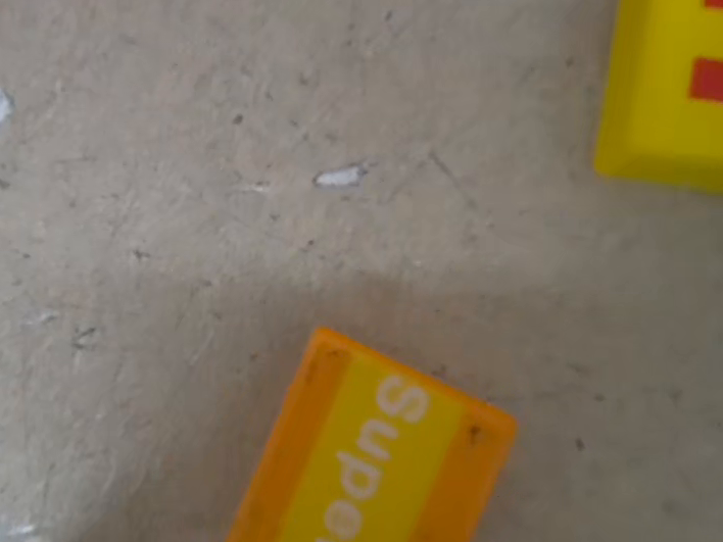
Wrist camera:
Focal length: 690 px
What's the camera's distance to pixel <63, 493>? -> Roughly 4.0in.
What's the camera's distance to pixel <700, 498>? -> Roughly 4.2in.
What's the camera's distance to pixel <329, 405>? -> Roughly 3.6in.
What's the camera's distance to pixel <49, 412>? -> Roughly 4.0in.
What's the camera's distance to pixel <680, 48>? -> Roughly 3.8in.
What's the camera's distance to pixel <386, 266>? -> Roughly 4.2in.
